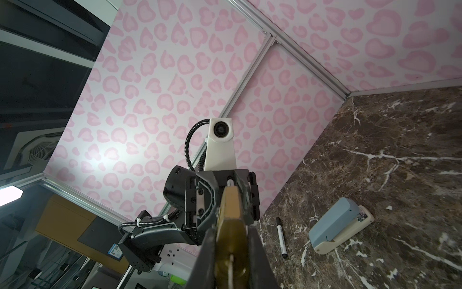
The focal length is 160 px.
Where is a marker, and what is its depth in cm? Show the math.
Pixel: (281, 237)
Endpoints: (277, 217), (285, 258)
Span in the image = sqrt((285 - 277)**2 + (258 - 217)**2) = 42 px
Real span ~ 13.8 cm
Distance from the camera = focal length * real span / span in the image = 160 * 13.8 / 42 = 52.6 cm
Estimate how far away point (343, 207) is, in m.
0.36
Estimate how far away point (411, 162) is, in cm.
35.5
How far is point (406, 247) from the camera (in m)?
0.29
